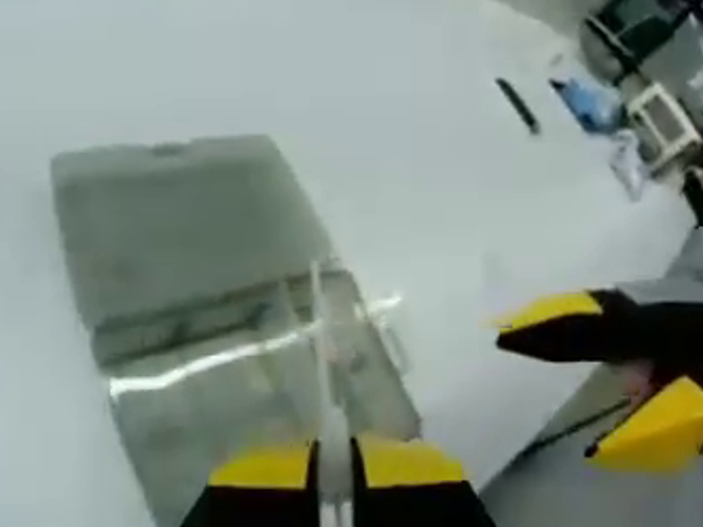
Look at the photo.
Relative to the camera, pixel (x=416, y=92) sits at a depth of 534 mm.
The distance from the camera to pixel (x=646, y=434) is 102 mm.
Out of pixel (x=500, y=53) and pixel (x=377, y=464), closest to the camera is pixel (x=377, y=464).
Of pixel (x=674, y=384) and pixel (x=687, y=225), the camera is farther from pixel (x=687, y=225).
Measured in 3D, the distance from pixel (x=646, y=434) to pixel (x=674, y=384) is 27 mm.
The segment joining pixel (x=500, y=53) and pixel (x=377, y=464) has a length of 903 mm.
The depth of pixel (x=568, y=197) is 640 mm.
